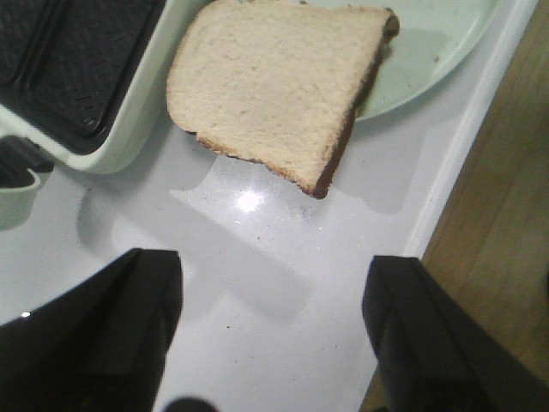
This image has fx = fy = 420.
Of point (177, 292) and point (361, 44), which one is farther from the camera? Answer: Point (361, 44).
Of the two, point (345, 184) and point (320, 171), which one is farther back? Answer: Point (345, 184).
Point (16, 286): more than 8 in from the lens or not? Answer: Yes.
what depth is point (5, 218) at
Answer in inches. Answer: Approx. 9.7 in.
